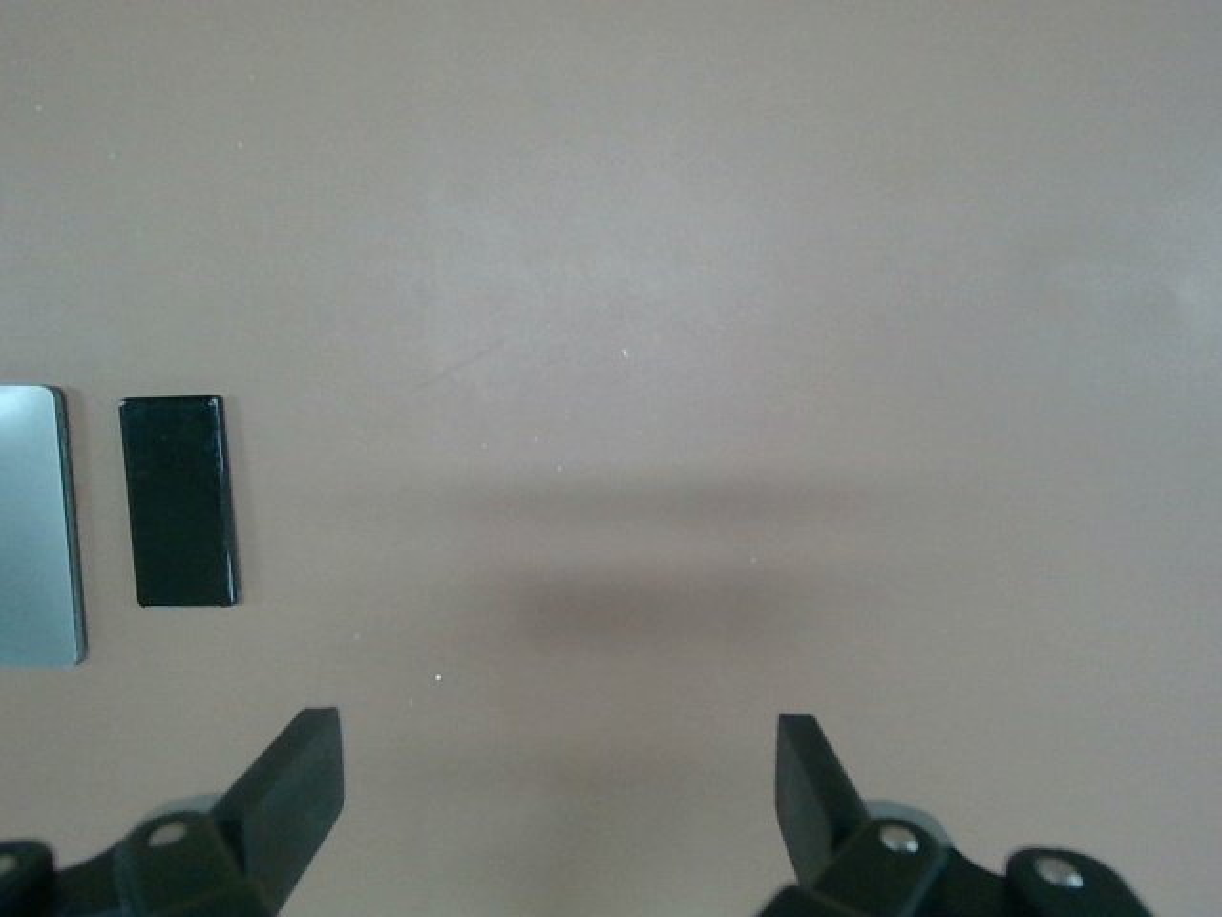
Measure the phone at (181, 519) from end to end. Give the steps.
Physical span ≈ 15.7 cm
Endpoints: (170, 398), (190, 607)
Span in pixels = √((190 − 170)² + (607 − 398)²) = 210 px
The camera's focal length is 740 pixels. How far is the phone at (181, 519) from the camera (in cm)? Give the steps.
Depth = focal length × physical span ÷ span in pixels = 740 × 15.7 ÷ 210 = 55.3 cm
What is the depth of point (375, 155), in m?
0.517
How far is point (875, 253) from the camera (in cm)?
52.8
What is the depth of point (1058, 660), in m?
0.565
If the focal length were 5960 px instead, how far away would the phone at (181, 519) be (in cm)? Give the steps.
Depth = focal length × physical span ÷ span in pixels = 5960 × 15.7 ÷ 210 = 445.6 cm
